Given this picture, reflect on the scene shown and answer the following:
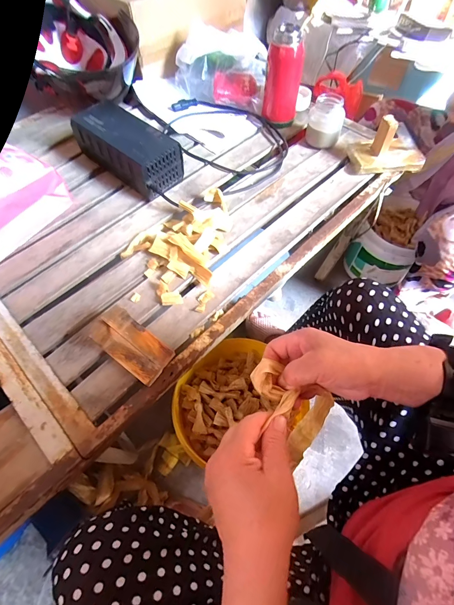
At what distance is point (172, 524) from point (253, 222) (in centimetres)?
49.4

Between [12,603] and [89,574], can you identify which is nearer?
[89,574]

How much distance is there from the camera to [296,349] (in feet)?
1.03

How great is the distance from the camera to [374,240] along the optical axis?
0.86 metres

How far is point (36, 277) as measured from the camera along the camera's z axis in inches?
21.69

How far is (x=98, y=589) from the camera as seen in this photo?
28.3 cm

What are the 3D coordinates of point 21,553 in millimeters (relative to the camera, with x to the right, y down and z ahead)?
(-434, 529, 649)

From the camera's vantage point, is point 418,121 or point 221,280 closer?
point 221,280

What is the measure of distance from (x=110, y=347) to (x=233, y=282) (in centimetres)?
22.7

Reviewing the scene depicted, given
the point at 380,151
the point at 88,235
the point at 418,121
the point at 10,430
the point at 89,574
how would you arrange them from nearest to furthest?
1. the point at 89,574
2. the point at 10,430
3. the point at 88,235
4. the point at 380,151
5. the point at 418,121

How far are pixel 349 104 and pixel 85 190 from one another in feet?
2.82

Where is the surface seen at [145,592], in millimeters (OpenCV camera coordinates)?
(-76, 269, 285)

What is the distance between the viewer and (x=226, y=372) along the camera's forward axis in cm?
64.7

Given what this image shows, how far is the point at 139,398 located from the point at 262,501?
10.74 inches

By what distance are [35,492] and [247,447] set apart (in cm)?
31.9

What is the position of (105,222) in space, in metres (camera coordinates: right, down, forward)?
(-0.242, -0.158, 0.613)

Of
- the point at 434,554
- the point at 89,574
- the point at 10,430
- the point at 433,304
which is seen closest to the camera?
the point at 434,554

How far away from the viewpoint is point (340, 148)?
0.71 meters

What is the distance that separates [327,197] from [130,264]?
0.42 metres

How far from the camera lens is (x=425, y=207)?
0.94 m

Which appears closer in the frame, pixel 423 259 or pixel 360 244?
pixel 423 259

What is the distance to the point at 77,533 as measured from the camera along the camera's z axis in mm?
324

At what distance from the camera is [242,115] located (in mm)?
759
